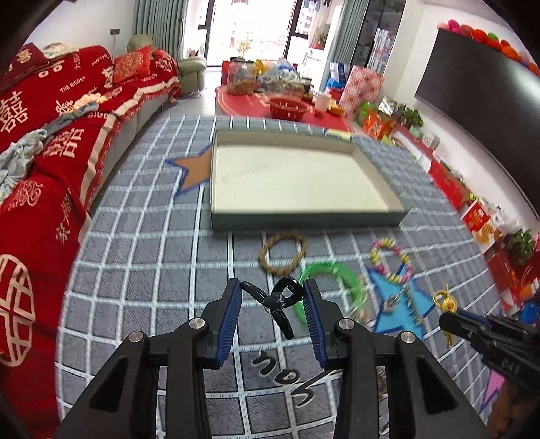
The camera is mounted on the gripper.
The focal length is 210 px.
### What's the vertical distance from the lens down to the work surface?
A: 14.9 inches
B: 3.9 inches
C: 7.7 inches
C

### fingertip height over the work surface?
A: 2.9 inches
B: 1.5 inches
A

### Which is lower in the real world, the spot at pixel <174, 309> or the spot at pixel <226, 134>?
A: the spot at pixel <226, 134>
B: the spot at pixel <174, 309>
B

